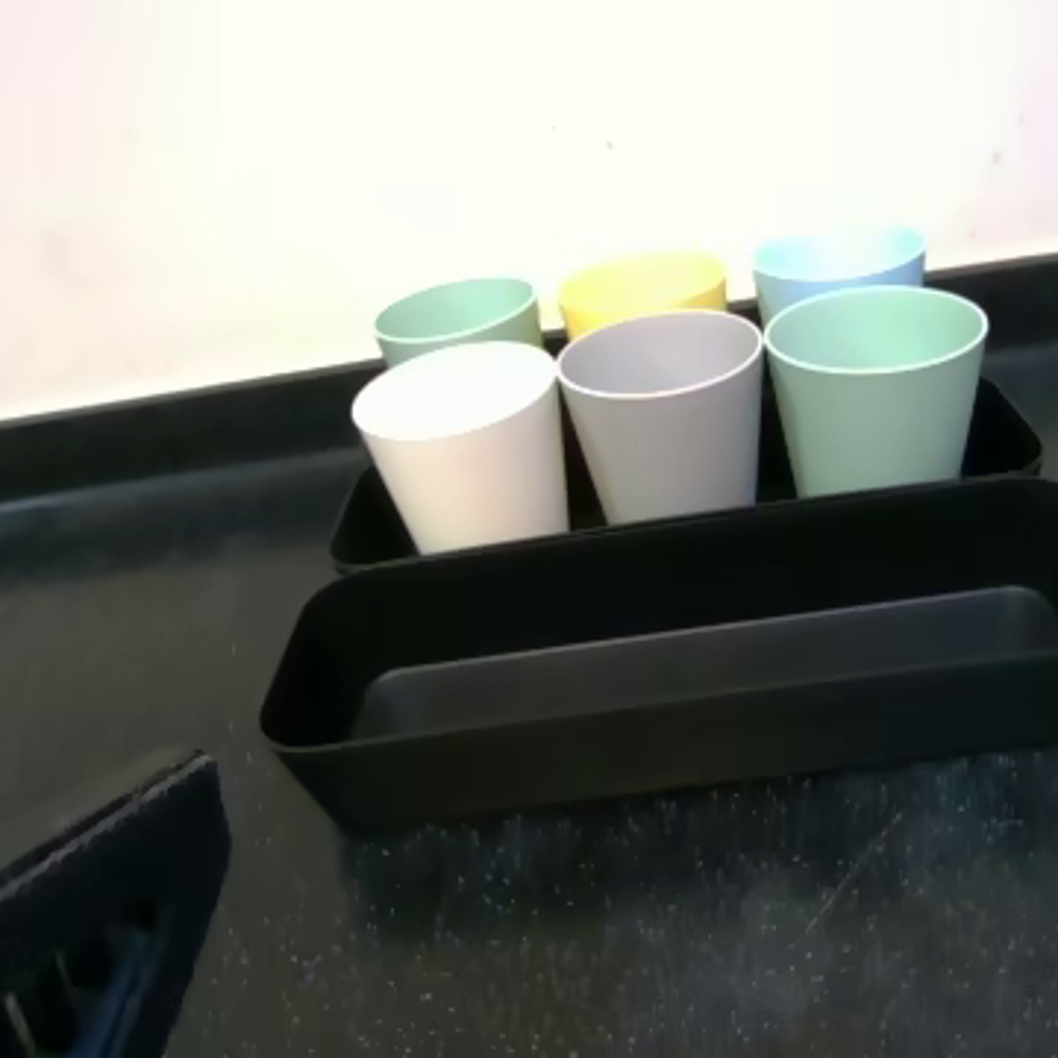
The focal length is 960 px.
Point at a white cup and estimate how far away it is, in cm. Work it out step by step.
Location: (486, 383)
Edge pixels: (374, 460), (560, 431)
Size in the image = sqrt((560 - 374)^2 + (460 - 431)^2) = 188 px
True size: about 6.5 cm
Depth = focal length * true size / size in the image = 960 * 6.5 / 188 = 33.2 cm
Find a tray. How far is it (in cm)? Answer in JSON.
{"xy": [891, 627], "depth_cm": 32.6}
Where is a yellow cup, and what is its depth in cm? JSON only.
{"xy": [642, 283], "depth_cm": 41.7}
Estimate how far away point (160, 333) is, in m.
0.480
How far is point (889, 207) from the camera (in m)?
0.451
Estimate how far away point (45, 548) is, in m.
0.474
